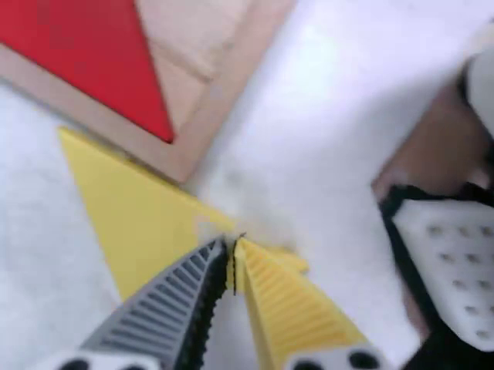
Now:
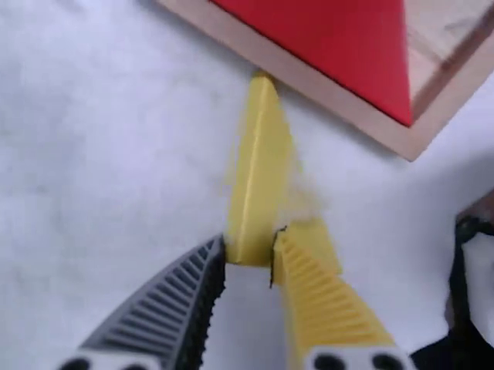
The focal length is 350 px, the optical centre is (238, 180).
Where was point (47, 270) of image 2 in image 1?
out of view
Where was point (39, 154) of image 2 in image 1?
out of view
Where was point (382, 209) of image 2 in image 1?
[314, 191]
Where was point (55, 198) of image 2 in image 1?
out of view
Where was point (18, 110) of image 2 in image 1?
out of view
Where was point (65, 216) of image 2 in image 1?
out of view
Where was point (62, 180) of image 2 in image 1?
out of view
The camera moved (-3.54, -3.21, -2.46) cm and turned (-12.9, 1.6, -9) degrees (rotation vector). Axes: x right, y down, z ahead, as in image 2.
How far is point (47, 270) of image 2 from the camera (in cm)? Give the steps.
In image 1: out of view, so can't triangulate
Depth by eye: about 16.4 cm
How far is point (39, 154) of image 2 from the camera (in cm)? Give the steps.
In image 1: out of view, so can't triangulate
Depth by eye: about 13.8 cm
